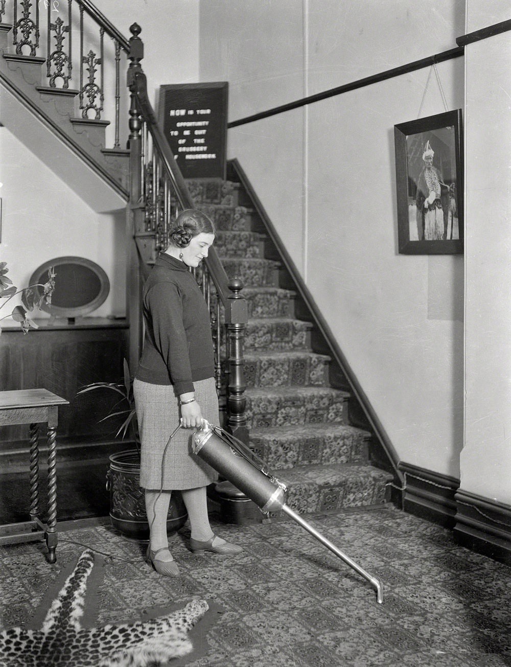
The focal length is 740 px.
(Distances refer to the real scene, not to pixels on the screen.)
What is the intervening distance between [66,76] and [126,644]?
5049 mm

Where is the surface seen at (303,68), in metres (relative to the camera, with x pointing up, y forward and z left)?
(2.23, 6.25, -0.40)

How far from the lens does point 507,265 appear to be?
397cm

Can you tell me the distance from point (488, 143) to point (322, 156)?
6.74ft

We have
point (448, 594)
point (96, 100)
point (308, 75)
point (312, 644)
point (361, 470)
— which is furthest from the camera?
point (96, 100)

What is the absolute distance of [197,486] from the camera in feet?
12.6

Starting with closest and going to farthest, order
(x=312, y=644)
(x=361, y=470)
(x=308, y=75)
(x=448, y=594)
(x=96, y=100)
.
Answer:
(x=312, y=644), (x=448, y=594), (x=361, y=470), (x=308, y=75), (x=96, y=100)

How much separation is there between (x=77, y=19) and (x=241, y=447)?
189 inches

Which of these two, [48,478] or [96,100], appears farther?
[96,100]

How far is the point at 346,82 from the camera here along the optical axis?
5.65 m

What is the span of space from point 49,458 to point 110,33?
4.03 metres

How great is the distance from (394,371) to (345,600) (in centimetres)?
206

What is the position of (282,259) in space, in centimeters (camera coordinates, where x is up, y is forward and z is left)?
(65, 652, -24)

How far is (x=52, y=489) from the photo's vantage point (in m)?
3.87

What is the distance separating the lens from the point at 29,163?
696 cm

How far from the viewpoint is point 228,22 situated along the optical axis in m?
7.41

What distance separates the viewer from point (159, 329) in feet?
11.9

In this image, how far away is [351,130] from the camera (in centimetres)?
560

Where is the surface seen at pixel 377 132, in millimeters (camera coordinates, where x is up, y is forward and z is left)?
(1429, 5277, -871)

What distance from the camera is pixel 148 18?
747 cm

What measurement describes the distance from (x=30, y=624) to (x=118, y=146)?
4.14m

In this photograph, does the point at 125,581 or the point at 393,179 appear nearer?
the point at 125,581

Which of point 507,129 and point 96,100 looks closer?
point 507,129
